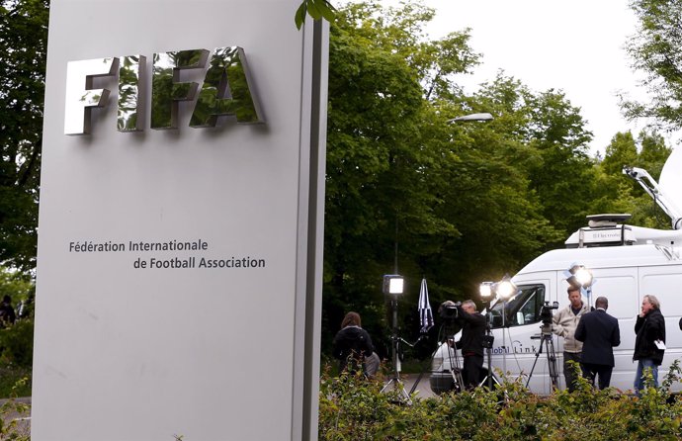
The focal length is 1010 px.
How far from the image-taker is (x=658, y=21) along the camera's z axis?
37.2 m

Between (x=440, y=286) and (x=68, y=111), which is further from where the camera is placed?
(x=440, y=286)

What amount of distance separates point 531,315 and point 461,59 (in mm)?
22537

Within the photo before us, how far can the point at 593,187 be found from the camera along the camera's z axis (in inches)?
1779

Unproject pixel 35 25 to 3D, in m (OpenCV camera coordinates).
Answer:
(-7.09, -4.52, 23.52)

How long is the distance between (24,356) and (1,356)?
1.70 feet

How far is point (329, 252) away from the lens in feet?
92.7

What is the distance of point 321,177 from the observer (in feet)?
16.8

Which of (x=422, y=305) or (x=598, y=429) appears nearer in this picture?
(x=598, y=429)

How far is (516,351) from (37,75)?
13.2 meters

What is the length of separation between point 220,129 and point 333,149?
21.2m

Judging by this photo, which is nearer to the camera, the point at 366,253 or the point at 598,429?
the point at 598,429

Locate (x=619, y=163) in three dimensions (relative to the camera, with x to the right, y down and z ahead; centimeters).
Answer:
(1687, -345, 6153)

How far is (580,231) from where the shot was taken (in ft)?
57.4

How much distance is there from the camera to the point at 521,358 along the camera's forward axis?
55.1 ft

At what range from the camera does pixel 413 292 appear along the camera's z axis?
33469 millimetres

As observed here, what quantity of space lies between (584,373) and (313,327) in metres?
10.8

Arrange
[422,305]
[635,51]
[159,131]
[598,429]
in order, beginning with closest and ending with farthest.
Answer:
[159,131] → [598,429] → [422,305] → [635,51]

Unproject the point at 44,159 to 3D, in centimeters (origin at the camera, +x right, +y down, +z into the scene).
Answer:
(-162, -33, 556)

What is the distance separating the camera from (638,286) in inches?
643

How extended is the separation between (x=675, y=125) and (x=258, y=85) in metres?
33.7

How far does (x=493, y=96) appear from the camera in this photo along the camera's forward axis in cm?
4391

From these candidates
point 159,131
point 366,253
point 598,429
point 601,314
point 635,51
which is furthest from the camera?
point 635,51
